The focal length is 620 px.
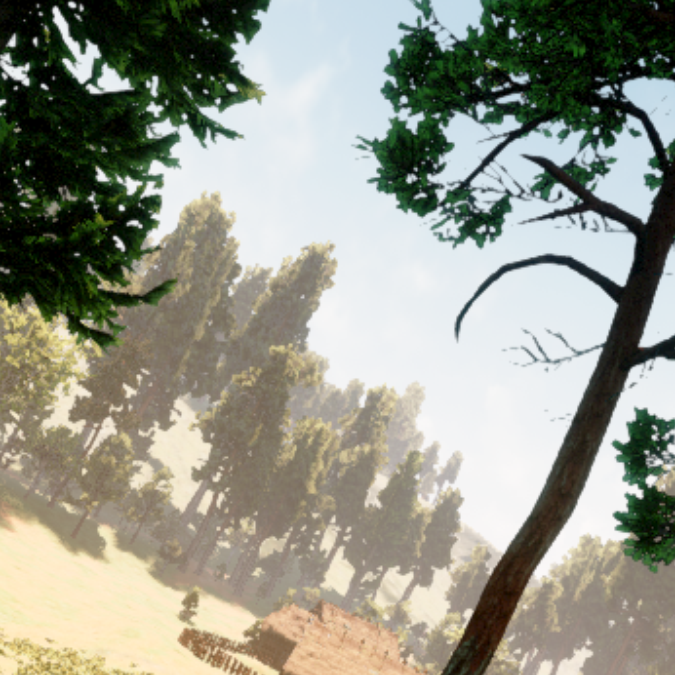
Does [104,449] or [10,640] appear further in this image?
[104,449]

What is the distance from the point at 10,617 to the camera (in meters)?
33.1

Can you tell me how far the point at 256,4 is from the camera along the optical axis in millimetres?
14057

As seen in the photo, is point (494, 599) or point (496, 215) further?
point (496, 215)

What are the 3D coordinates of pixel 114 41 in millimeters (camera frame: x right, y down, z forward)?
(-4066, -5121, 12026)

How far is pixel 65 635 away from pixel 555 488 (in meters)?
34.8

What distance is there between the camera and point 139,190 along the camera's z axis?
1092cm

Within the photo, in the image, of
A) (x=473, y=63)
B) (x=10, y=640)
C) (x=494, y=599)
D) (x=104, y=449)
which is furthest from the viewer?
(x=104, y=449)

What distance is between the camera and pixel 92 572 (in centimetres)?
6077

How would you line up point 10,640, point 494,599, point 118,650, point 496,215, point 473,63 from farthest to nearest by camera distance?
1. point 118,650
2. point 10,640
3. point 496,215
4. point 473,63
5. point 494,599

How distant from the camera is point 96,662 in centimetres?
3126

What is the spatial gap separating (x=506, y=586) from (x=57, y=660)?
28.9 meters

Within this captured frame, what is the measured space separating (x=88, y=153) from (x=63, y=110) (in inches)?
55.6

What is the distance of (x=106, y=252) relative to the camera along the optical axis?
11.4 meters

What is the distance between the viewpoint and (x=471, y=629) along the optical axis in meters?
9.24

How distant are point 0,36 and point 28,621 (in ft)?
111

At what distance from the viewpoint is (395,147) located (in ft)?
34.7

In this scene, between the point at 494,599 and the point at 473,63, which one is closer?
the point at 494,599

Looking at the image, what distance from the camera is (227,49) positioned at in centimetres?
1361

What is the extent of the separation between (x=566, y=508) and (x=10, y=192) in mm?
10310

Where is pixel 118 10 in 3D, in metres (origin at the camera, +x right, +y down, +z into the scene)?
(-3.86, -5.46, 11.69)

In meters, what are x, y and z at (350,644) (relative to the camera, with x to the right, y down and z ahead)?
(1.15, 27.78, 52.38)

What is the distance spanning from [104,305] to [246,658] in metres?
54.3
